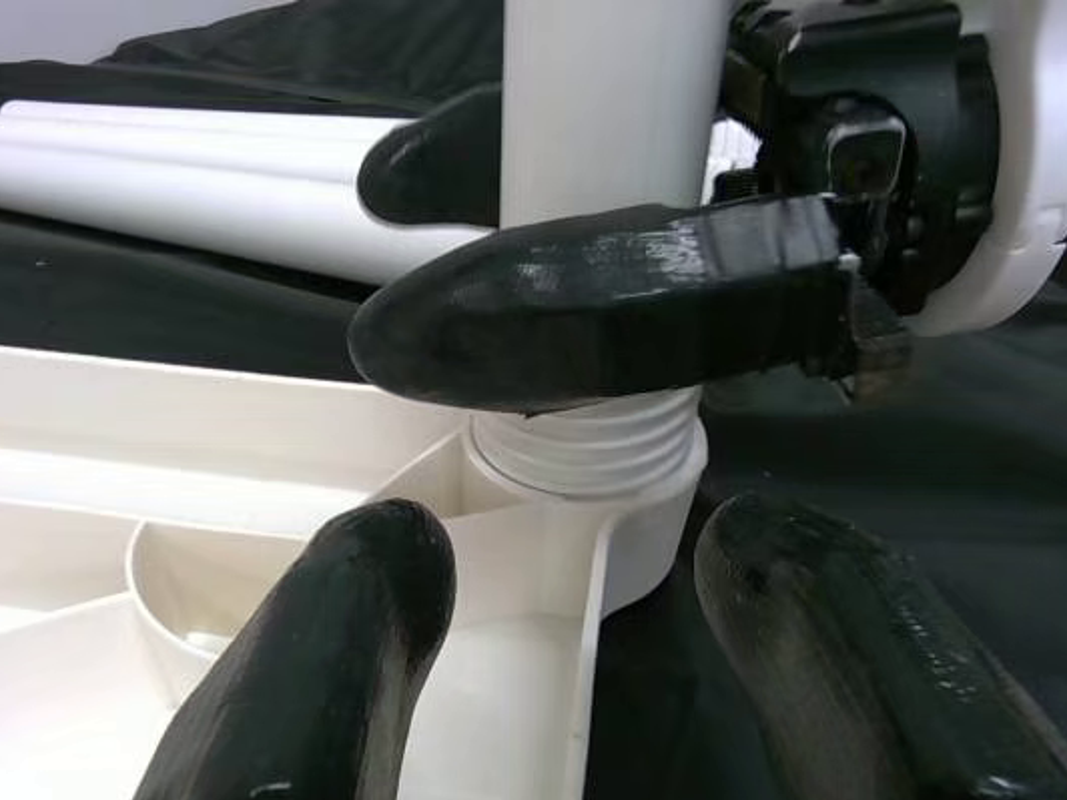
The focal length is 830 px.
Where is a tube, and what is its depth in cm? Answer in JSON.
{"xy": [307, 225], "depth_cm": 31.6}
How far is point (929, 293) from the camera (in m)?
0.141
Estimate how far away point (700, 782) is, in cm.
17.2
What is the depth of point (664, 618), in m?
0.208
